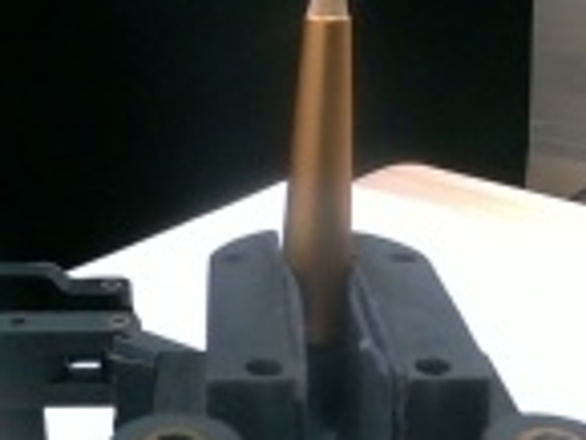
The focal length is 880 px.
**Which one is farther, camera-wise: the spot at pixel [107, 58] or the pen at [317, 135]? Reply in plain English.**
Looks like the spot at pixel [107, 58].

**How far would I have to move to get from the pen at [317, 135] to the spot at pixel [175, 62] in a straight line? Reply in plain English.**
The distance is about 1507 mm.

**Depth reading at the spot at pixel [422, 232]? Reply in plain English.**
The depth is 547 mm.

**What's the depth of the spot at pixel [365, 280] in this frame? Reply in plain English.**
Its depth is about 97 mm.

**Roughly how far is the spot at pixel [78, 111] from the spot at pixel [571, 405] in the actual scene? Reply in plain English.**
Somewhere around 1212 mm.

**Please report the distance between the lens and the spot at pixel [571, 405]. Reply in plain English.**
The spot at pixel [571, 405] sits about 370 mm away.

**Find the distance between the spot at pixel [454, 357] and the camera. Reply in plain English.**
79 mm.

